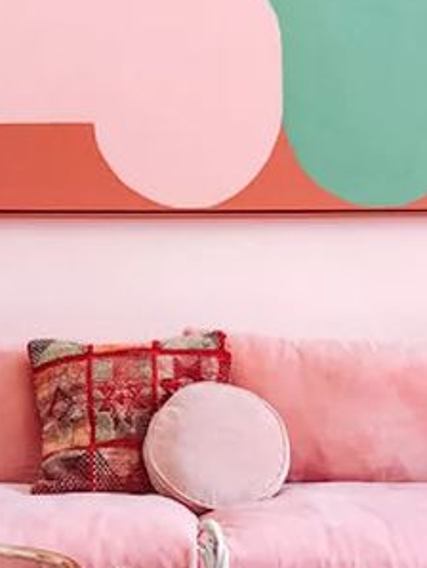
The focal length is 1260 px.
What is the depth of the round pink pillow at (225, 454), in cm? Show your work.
Endpoints: (142, 447), (290, 447)
Real size ≈ 32.0 cm
Apparent size = 290 - 142 = 148 px
Distance = focal length * real size / apparent size = 1260 * 32.0 / 148 = 272.4 cm
